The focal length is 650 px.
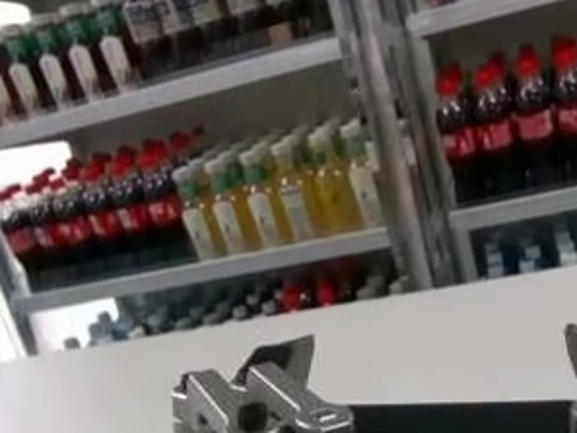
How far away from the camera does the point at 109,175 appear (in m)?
1.435

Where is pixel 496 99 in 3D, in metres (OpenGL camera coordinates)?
(0.361, 0.204, -1.079)

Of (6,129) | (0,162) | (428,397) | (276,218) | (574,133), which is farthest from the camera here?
(0,162)

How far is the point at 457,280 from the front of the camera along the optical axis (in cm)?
113.5

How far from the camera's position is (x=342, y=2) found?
38.71 inches

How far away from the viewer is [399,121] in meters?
1.037

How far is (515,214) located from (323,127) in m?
0.410

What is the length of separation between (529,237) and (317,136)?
1.588ft

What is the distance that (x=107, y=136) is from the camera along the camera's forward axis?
1742mm

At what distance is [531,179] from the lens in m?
1.098

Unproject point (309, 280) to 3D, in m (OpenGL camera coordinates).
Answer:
(0.050, -0.135, -1.388)

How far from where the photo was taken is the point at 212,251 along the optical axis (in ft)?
4.411

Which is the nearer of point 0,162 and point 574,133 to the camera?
point 574,133

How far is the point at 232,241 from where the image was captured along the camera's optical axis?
1322mm

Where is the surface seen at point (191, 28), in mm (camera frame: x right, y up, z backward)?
(-178, 359, -1287)

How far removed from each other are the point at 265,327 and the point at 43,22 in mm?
980

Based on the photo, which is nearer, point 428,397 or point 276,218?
point 428,397

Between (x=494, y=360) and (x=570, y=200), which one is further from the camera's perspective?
(x=570, y=200)

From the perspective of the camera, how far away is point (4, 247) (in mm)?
2377

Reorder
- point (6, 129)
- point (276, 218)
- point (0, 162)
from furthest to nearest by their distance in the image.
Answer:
point (0, 162)
point (6, 129)
point (276, 218)

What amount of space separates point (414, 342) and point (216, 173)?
2.699 ft

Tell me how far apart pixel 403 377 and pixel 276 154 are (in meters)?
0.809

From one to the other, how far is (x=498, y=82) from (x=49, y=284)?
1035 millimetres
